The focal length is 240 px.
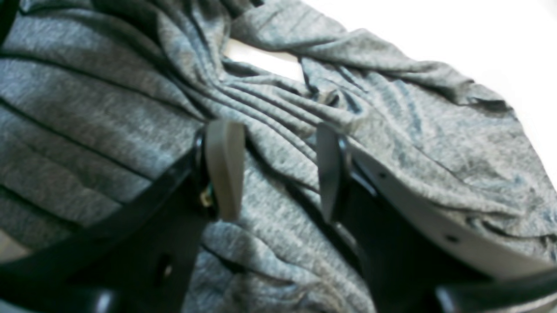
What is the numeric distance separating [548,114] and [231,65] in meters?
0.307

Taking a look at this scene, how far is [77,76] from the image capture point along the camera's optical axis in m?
0.178

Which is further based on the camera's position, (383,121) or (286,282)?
(383,121)

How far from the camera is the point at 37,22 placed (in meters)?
0.186

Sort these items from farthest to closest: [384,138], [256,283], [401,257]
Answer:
[384,138], [256,283], [401,257]

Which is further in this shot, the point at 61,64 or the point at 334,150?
the point at 61,64

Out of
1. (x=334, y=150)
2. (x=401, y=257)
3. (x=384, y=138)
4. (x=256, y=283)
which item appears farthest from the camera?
(x=384, y=138)

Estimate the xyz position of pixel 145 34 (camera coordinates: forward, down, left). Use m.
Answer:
(0.191, -0.098, 0.108)

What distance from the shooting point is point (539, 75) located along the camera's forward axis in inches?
9.45

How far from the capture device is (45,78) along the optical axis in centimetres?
17.6

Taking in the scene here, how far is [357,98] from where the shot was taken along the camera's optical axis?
0.649ft

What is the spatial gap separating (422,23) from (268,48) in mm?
162

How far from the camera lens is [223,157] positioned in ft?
0.274

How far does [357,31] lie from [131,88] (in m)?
0.199

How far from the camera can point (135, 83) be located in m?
0.179

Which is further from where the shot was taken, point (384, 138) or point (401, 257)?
point (384, 138)

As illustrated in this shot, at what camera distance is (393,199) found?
0.218 ft

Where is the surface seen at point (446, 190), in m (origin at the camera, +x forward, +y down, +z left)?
(0.191, 0.027, -0.134)

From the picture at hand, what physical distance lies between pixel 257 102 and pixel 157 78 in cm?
7.8

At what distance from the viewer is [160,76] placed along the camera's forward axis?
18.2 cm

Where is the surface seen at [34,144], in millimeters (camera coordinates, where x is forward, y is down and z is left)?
(160, -8, 167)

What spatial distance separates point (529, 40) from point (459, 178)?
192mm

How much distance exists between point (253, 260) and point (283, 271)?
0.019m
